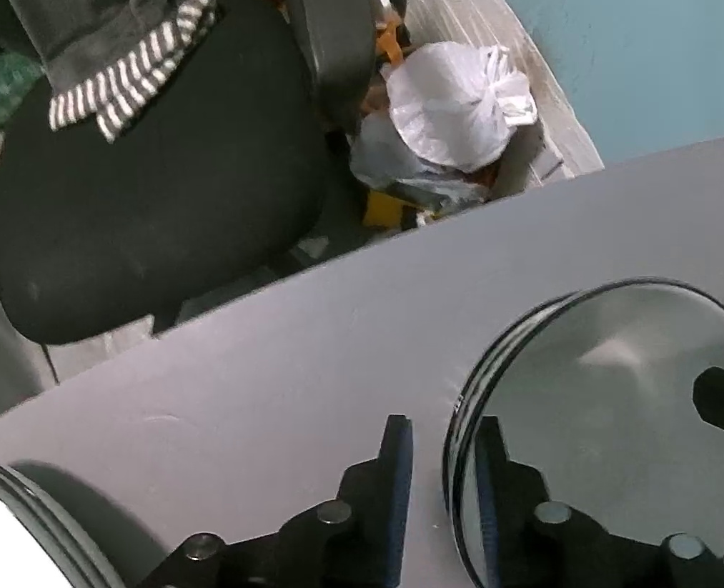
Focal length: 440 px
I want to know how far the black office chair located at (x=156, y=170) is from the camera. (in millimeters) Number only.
423

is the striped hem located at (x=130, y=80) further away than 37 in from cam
no

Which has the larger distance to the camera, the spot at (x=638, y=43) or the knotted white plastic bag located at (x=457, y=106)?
knotted white plastic bag located at (x=457, y=106)

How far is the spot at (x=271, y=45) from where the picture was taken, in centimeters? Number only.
43.1

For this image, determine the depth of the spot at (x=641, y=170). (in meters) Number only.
0.183

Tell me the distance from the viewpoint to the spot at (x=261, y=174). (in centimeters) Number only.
41.7

